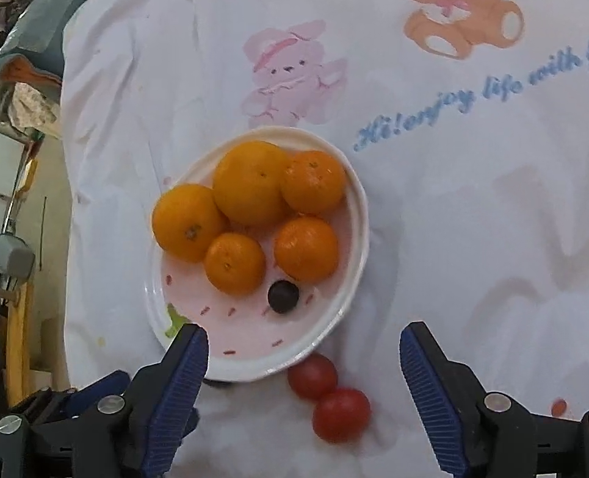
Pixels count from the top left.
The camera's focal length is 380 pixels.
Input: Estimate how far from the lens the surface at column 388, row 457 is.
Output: ~18.8 centimeters.
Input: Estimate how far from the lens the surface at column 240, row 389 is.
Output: ~25.5 centimeters.
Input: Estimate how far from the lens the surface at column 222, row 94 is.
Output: ~35.7 centimeters.
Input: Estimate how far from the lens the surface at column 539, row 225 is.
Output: ~18.4 centimeters.
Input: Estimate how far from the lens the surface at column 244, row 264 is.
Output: ~25.8 centimeters.
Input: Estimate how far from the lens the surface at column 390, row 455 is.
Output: ~18.7 centimeters.
